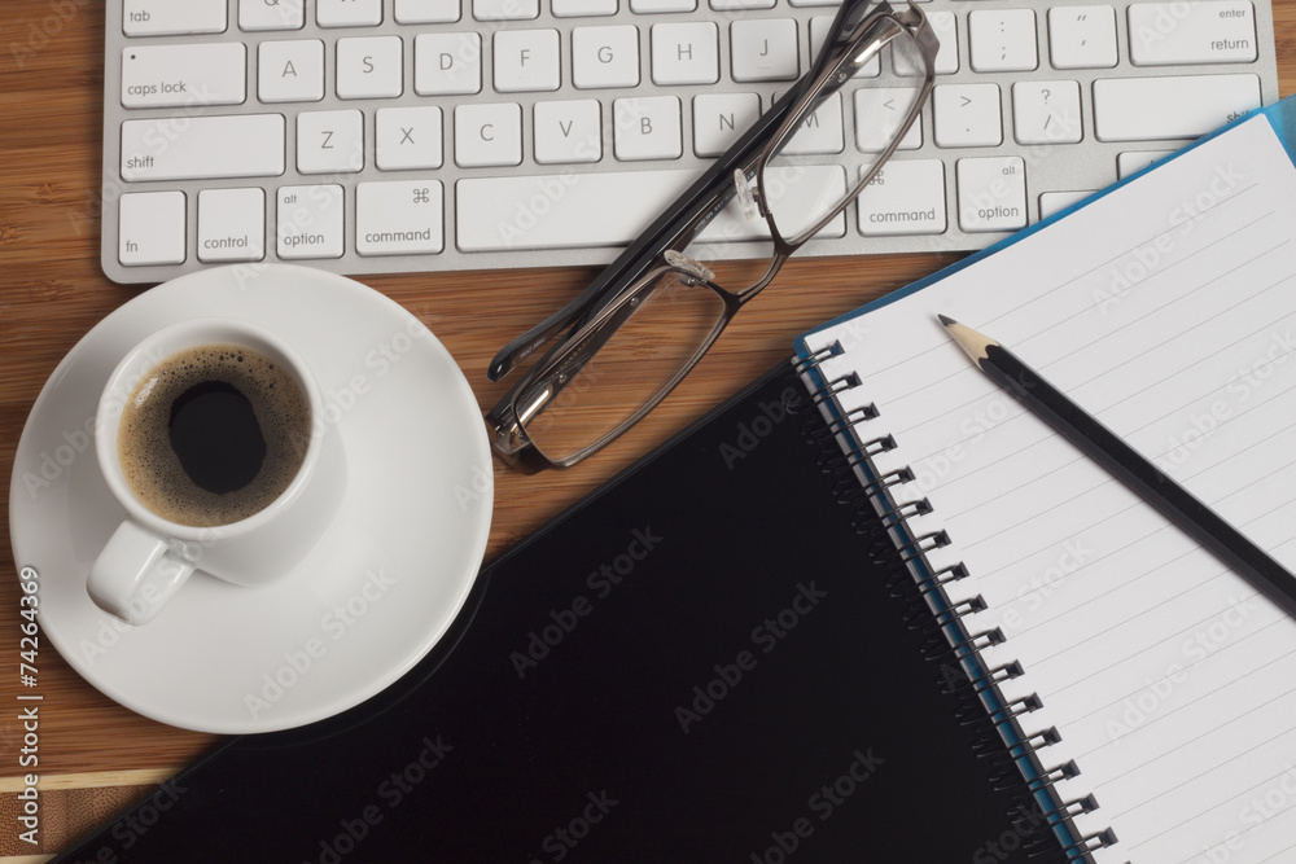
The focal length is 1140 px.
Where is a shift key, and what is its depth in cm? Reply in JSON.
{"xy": [202, 148], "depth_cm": 28.4}
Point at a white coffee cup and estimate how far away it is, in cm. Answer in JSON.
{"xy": [219, 547], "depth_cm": 23.9}
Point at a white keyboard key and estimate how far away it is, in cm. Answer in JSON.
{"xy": [561, 207], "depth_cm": 28.4}
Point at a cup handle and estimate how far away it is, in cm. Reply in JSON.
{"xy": [136, 574], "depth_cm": 23.2}
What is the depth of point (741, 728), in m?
0.282
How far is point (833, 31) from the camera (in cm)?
28.1
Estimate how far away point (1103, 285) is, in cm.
28.4
